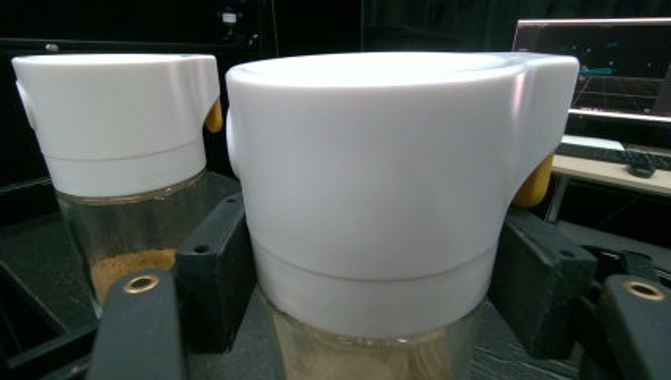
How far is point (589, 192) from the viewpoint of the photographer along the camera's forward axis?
1478mm

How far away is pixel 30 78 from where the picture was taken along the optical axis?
0.335ft

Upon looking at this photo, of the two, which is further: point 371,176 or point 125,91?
point 125,91

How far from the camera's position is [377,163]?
0.166 ft

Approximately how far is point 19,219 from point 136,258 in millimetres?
213

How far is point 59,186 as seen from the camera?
11.6 cm

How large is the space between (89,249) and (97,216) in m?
0.015

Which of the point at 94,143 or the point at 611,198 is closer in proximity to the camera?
the point at 94,143

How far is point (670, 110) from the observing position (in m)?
1.926

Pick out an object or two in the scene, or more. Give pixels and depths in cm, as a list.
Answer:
- monitor (594, 65): 205.9 cm

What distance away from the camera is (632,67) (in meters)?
1.961

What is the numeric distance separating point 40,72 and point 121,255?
0.211 feet

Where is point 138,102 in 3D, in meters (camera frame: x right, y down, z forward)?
(-0.062, -0.028, 0.108)

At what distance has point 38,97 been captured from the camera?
0.341 ft

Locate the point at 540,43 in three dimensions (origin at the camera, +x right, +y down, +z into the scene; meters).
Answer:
(1.331, -0.947, 2.212)

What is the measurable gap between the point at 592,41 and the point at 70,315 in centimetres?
267.9

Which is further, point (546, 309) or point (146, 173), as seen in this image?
point (146, 173)

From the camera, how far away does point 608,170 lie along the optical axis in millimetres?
1212
